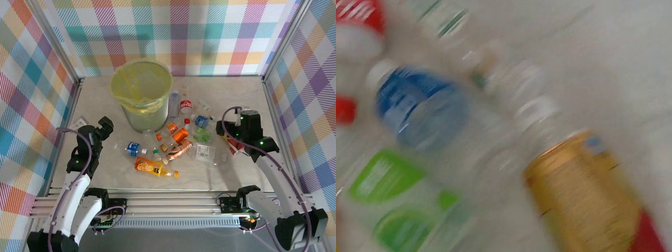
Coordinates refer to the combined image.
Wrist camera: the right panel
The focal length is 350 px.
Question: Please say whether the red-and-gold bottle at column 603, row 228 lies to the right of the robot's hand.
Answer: yes

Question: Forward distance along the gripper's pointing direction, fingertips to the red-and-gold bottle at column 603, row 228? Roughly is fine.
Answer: 8 centimetres more.

